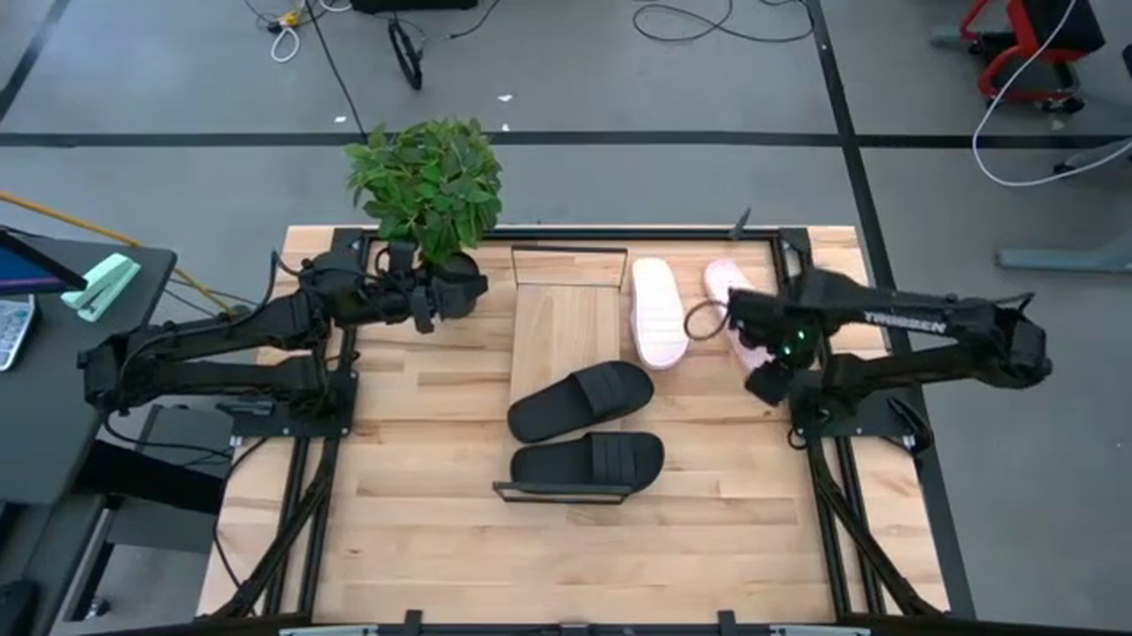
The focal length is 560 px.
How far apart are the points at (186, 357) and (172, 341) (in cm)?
3.0
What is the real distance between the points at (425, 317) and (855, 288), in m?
0.55
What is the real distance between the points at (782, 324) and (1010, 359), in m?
0.26
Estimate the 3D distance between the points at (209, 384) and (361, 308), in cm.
26.1
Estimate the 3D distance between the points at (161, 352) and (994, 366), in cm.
101.7
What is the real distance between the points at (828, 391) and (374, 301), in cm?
71.6
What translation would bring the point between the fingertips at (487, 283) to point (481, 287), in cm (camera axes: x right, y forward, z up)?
-0.4, -2.4, -0.6
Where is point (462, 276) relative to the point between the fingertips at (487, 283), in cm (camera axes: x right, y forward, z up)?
-3.7, 1.2, 1.1
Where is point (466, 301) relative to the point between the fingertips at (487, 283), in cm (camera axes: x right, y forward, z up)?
-2.5, -2.8, -2.6
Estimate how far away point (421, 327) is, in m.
0.71
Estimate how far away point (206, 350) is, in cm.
72.0
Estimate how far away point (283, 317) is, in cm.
74.2
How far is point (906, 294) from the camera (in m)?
0.71
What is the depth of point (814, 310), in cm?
73.7
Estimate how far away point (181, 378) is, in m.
0.78
